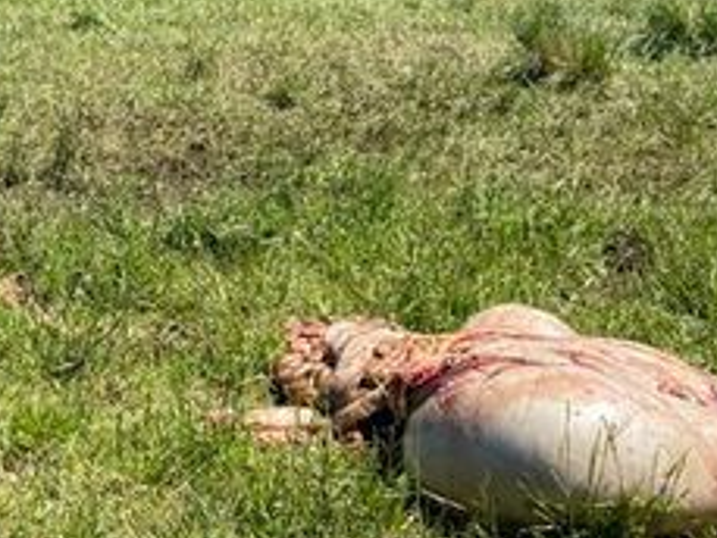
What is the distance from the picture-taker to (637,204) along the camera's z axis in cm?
600

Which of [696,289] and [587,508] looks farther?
[696,289]

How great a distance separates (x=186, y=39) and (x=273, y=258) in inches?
189

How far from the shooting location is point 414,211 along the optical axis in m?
5.82

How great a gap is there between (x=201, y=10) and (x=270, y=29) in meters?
1.05

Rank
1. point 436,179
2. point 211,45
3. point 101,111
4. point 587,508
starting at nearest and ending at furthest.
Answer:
point 587,508 < point 436,179 < point 101,111 < point 211,45

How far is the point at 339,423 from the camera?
157 inches

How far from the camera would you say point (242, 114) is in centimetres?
772

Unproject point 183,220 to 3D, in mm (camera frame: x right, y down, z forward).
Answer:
(-629, -174, 5607)

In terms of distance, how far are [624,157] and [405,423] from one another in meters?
3.29

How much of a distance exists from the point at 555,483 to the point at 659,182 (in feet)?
10.4

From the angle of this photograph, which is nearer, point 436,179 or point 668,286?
point 668,286

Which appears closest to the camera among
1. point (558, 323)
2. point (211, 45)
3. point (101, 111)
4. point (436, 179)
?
point (558, 323)

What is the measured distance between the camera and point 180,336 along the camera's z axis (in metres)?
4.73

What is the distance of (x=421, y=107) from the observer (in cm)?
774

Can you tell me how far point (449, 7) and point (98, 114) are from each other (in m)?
4.01

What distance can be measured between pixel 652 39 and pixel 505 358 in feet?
19.2

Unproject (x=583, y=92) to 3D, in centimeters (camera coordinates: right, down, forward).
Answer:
(113, -89, 808)

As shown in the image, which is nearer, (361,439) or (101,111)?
(361,439)

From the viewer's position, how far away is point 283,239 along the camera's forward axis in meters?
5.54

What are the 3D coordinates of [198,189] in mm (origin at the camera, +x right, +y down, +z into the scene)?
(-645, -323, 6324)

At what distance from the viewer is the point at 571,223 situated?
223 inches

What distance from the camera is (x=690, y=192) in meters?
6.23
